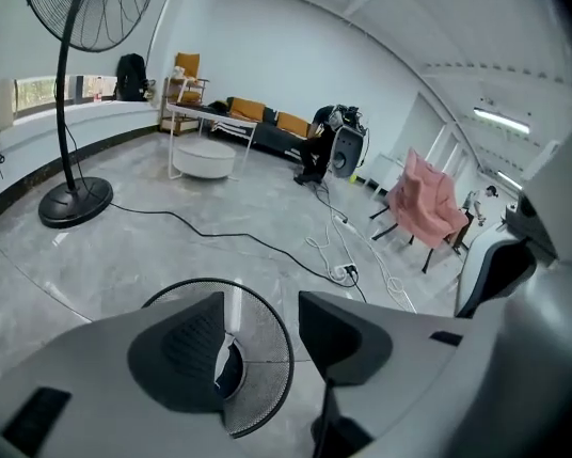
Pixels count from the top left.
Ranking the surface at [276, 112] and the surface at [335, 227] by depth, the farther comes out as the surface at [276, 112].
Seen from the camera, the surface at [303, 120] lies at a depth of 2.38 m.
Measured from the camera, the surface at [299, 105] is 2.29 m away.
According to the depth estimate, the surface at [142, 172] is 0.77 m from the camera.
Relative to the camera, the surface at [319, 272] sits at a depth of 0.77 m.
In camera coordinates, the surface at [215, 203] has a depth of 0.85 m.
